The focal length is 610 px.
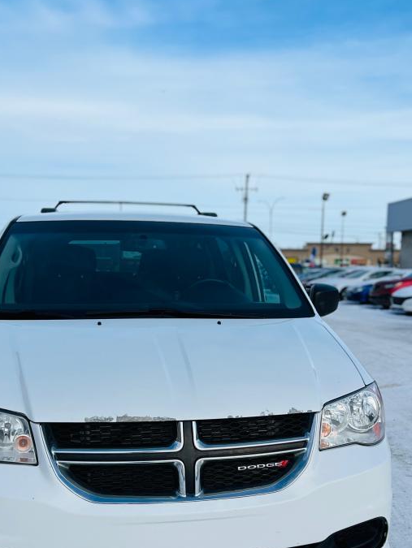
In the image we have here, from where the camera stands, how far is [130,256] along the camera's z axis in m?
3.71

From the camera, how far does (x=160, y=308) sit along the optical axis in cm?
318

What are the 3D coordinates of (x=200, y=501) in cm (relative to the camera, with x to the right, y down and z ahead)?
(-2, 80, 212)

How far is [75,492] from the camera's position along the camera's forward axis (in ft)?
6.80

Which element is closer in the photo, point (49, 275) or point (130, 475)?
point (130, 475)

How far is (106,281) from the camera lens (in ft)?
11.4

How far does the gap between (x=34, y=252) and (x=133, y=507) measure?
200cm

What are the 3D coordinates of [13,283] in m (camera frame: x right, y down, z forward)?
(-1.10, 0.06, 3.43)

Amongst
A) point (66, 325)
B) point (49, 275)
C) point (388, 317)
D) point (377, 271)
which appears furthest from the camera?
point (377, 271)

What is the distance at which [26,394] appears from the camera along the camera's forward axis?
227 cm

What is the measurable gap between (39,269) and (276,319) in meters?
1.40

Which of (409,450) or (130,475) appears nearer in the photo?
(130,475)

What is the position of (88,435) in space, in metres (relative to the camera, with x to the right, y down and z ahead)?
(-0.42, 0.58, 2.16)

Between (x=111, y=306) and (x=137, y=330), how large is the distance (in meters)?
0.39

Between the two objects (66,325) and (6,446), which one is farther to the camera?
(66,325)

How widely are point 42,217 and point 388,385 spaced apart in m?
4.86

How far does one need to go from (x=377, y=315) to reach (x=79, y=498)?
16.9m

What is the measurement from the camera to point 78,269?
3.53 m

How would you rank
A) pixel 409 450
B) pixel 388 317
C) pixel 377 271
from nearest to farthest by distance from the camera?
pixel 409 450
pixel 388 317
pixel 377 271

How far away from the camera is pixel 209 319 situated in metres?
3.13

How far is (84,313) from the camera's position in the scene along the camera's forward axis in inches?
120

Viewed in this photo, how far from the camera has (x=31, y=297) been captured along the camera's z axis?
329cm

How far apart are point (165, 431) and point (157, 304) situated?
3.74 ft
